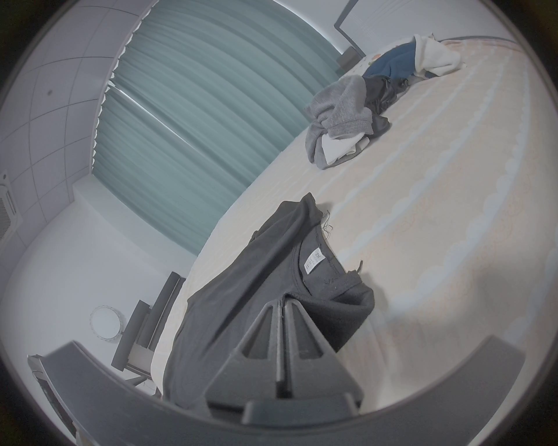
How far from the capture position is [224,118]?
4.147 feet

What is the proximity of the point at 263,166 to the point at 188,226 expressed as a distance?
4.828 feet

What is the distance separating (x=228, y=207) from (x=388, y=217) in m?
1.88

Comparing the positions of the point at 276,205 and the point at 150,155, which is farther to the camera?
the point at 150,155

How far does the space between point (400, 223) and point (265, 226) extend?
26.1cm

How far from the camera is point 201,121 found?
1.27 meters

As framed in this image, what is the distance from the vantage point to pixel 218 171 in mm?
1592

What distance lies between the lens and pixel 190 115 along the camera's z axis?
121.8 cm

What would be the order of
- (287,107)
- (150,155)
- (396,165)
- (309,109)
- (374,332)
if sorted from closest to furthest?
(374,332), (396,165), (309,109), (287,107), (150,155)

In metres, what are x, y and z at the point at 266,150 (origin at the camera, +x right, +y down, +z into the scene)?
(-0.121, -0.735, 1.444)

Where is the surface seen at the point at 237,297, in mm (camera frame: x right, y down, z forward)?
(-73, 133, 248)

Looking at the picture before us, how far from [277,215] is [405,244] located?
0.25 m

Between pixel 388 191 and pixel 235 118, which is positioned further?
pixel 235 118

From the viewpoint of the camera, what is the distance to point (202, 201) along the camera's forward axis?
1.83 metres

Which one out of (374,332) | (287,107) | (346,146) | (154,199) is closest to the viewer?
(374,332)

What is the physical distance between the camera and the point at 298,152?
690mm

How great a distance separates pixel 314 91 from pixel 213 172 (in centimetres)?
134.5

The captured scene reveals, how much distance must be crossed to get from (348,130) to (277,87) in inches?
53.94

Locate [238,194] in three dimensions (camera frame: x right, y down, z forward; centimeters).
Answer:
(-47.7, -33.8, 174.7)

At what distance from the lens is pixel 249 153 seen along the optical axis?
1465 mm

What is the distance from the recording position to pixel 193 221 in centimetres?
202.8

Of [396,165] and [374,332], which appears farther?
[396,165]

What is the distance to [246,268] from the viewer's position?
0.31 metres
